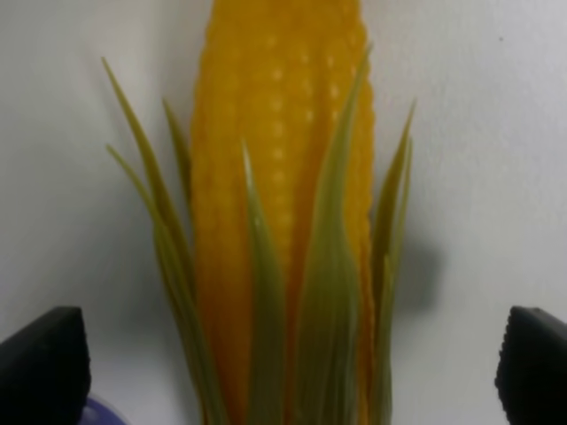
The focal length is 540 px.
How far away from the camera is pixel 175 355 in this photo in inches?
6.09

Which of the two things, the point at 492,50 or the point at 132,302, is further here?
the point at 132,302

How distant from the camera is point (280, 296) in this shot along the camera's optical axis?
0.098 m

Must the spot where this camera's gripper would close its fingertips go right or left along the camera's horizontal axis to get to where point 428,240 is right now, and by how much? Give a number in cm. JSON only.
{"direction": "right", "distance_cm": 3.5}

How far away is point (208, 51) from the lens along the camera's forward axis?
0.304 ft

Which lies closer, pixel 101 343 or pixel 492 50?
pixel 492 50

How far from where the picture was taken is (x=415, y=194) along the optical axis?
0.136 m

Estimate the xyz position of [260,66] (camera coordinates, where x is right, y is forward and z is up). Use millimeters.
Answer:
(-4, 88, 24)

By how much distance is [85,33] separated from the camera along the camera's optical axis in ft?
0.395

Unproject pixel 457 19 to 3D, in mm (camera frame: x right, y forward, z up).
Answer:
(38, 119, 42)

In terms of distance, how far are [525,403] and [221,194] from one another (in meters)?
0.070

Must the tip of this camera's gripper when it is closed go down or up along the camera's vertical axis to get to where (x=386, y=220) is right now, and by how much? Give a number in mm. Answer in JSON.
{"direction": "up", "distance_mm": 28}

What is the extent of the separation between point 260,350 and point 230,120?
0.143 feet

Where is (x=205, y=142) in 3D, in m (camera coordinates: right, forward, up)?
(-0.014, 0.095, 0.012)

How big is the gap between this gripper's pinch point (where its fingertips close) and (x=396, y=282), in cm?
3.8

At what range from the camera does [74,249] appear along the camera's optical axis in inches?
5.56

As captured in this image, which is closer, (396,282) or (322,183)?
(322,183)

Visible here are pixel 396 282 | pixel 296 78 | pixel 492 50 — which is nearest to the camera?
pixel 296 78

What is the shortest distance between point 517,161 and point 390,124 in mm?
33

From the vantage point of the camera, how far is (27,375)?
88mm

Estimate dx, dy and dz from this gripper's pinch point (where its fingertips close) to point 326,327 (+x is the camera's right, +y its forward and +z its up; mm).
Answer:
(5, -19, 8)

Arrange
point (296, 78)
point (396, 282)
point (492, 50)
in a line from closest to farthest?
point (296, 78) < point (492, 50) < point (396, 282)

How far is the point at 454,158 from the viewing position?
0.132 meters

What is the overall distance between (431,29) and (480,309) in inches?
2.99

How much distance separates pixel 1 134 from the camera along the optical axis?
0.424 feet

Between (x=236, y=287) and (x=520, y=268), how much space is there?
0.274 ft
